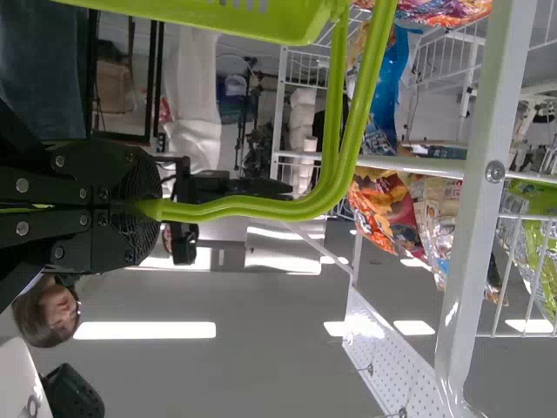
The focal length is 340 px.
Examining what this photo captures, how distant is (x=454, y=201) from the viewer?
1.587ft

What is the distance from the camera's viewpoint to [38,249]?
0.387ft

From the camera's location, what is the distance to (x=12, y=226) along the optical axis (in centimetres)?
10.2

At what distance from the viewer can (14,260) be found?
114 mm
